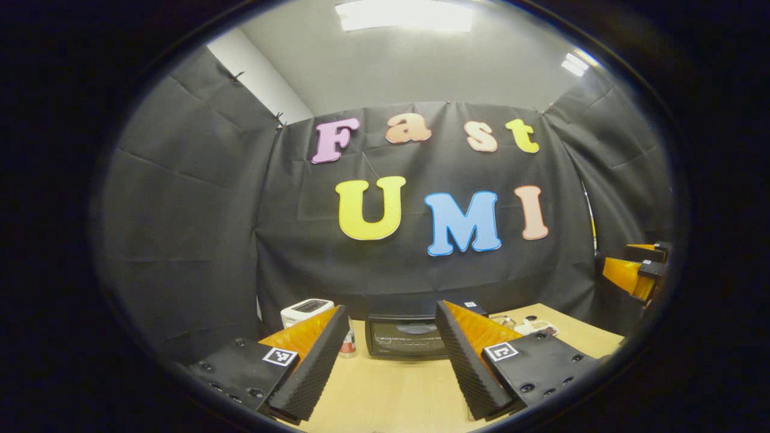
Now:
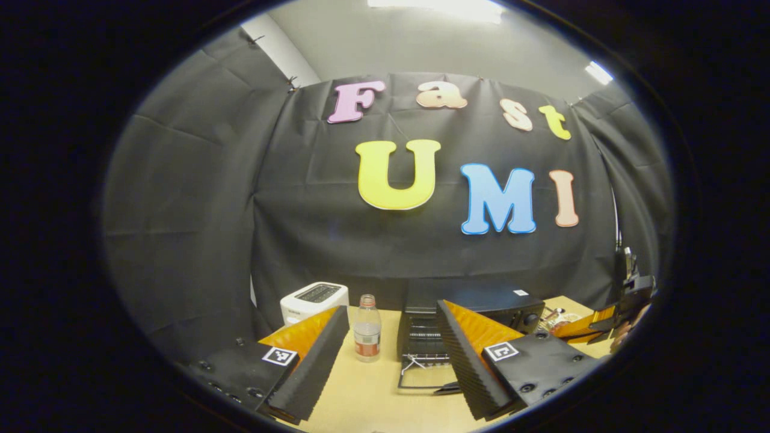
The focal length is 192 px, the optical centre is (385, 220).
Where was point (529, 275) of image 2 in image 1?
[497, 287]
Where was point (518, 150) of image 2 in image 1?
[481, 172]
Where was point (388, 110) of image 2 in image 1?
[362, 148]
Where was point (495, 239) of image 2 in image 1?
[461, 258]
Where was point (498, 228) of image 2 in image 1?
[462, 248]
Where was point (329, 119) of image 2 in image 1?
[313, 159]
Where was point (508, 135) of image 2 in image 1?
[471, 160]
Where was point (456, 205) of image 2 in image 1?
[422, 232]
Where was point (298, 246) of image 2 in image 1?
[294, 271]
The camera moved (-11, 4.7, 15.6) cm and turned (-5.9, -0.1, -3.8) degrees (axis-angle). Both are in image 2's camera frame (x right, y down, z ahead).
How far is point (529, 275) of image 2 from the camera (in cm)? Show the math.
In image 1: (497, 287)
Lens distortion: too large to triangulate
Depth by eye ~ 64.4 cm
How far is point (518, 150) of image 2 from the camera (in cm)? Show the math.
In image 1: (481, 172)
Lens distortion: too large to triangulate
Depth by eye ~ 70.7 cm
